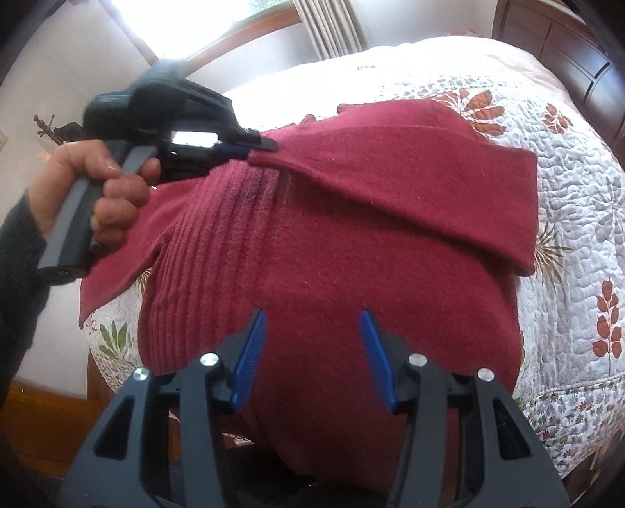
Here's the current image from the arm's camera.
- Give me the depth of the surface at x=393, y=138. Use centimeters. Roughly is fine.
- I'd estimate 18 cm.
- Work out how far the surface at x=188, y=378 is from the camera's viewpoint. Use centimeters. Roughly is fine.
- I'd say 7 cm.
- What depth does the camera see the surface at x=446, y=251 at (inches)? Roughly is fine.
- Close to 7 in.
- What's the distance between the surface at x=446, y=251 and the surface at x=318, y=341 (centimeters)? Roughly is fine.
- That's roughly 13 cm.
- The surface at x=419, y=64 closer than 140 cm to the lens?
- Yes
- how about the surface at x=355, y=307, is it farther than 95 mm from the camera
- Yes
